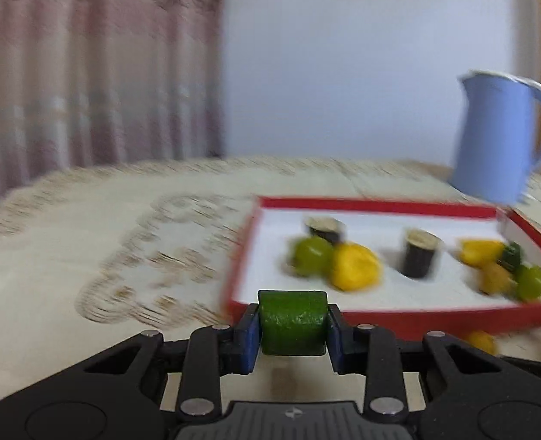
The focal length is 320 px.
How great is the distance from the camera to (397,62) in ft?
3.37

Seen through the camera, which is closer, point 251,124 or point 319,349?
point 319,349

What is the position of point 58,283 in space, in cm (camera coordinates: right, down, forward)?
(-20.5, 5.8, 25.9)

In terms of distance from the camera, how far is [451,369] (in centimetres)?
6.7

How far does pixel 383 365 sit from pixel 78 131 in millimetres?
1040

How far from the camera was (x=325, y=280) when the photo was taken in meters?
0.27

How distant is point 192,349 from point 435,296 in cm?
22.6

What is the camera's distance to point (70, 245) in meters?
0.33

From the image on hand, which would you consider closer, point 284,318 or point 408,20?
point 284,318

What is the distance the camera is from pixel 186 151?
4.260 feet

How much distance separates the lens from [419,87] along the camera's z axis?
1.03 metres

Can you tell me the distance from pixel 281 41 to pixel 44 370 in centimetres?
131.2

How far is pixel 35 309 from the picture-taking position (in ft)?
0.72

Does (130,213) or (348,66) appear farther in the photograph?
(348,66)

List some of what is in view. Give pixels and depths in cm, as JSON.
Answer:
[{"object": "red tray", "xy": [399, 322], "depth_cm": 18.2}]

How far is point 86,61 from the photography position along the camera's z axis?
0.80 metres

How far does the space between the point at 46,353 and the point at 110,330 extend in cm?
5.6

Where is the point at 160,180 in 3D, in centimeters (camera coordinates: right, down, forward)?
(-19.6, -7.0, 55.0)
